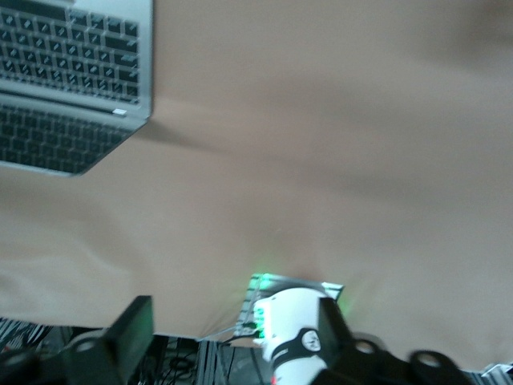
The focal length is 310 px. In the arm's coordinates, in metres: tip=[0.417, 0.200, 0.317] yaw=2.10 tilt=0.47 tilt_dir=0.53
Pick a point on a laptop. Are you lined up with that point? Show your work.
Laptop: pixel (75, 60)
Going straight down, the gripper lands at: (247, 109)
Offset right in the picture ≈ -0.216 m
Offset up in the picture ≈ 0.067 m
Picture right, in the arm's axes = (cos(yaw), sin(yaw)) = (cos(2.10), sin(2.10)) = (-0.505, 0.863)
Picture up, in the arm's axes = (-sin(yaw), cos(yaw)) = (-0.863, -0.505)
Move = offset right × picture right + offset up × picture up = -0.216 × (-0.505, 0.863) + 0.067 × (-0.863, -0.505) = (0.051, -0.220) m
Goal = tip + move = (0.417, 0.200) + (0.051, -0.220) = (0.468, -0.020) m
Length of the move = √(0.051² + (-0.220)²) = 0.226 m
Lined up (within 0.02 m)? 0.226 ≥ 0.02, so no
